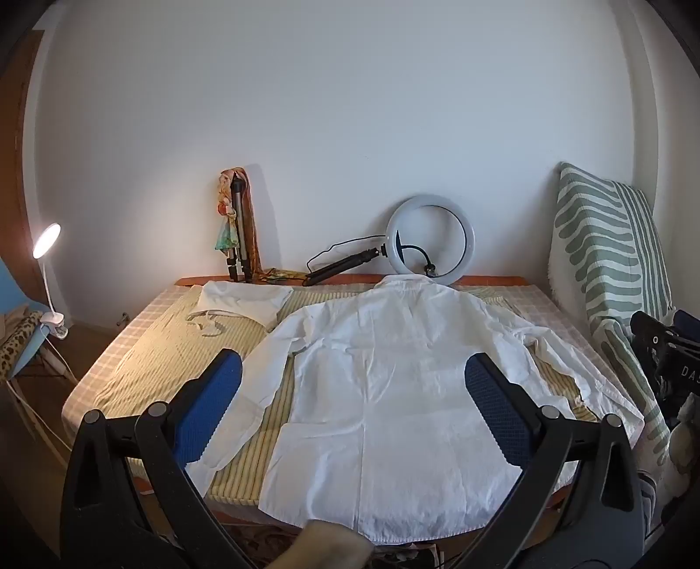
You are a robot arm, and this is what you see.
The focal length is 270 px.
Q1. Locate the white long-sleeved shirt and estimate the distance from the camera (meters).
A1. x=385, y=394, 0.384 metres

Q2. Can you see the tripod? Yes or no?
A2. Yes.

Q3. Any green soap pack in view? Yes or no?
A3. No.

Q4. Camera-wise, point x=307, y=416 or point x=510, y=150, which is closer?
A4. point x=307, y=416

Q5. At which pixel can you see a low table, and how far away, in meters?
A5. x=145, y=363, 0.419 metres

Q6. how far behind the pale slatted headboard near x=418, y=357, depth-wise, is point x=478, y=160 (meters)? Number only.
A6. No pale slatted headboard visible.

